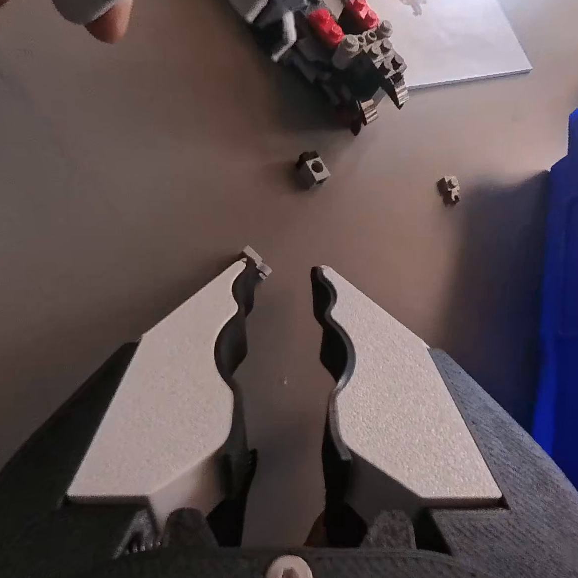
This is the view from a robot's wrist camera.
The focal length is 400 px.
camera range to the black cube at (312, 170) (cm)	18
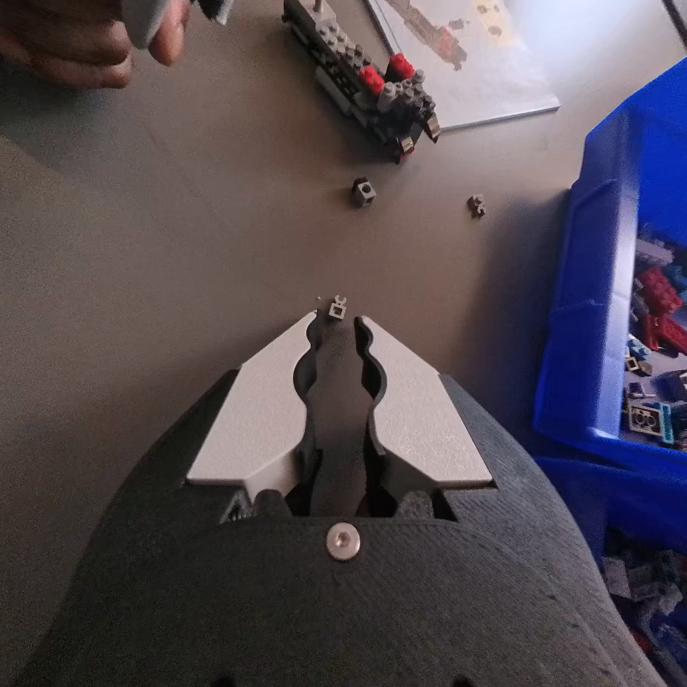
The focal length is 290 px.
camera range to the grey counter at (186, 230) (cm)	15
